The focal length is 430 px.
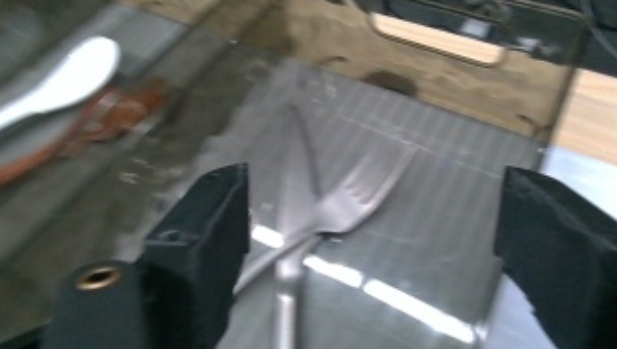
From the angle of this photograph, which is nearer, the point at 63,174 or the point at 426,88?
the point at 63,174

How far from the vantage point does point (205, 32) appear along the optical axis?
22.6cm

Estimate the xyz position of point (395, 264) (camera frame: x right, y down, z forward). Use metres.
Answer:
(0.044, 0.045, 0.212)

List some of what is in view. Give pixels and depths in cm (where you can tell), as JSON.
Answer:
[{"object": "white spoon", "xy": [34, 98], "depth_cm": 29.2}, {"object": "silver fork", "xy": [348, 207], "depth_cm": 22.9}, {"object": "brown spoon", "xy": [63, 137]}]

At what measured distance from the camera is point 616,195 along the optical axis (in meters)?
0.217

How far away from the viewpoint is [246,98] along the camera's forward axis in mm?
244

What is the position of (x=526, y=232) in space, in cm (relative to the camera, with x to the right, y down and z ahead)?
(4.5, 1.2, 8.5)

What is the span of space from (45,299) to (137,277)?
0.444 ft

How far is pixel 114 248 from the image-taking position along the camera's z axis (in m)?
0.196

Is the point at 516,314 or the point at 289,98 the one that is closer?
the point at 516,314

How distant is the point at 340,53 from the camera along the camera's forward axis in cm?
28.8

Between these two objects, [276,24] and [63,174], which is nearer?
[63,174]

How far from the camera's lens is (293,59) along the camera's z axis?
277mm

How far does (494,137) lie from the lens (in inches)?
9.68

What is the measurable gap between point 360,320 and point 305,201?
7.0 cm

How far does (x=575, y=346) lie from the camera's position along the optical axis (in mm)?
70

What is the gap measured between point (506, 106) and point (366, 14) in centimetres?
10.3

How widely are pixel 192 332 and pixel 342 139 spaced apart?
199 millimetres
